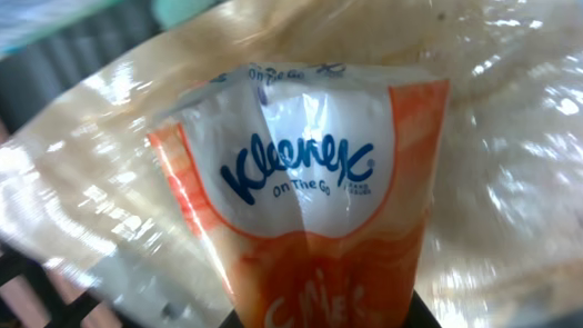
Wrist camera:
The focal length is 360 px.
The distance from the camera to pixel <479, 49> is 4 in.
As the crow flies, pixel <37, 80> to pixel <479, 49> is 7 in.
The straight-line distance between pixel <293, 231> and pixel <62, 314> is 6 in.
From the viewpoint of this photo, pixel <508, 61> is 4 in away.
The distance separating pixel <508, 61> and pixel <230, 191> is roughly 4 in.
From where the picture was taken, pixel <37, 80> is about 6 in away.
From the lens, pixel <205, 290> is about 5 in away.
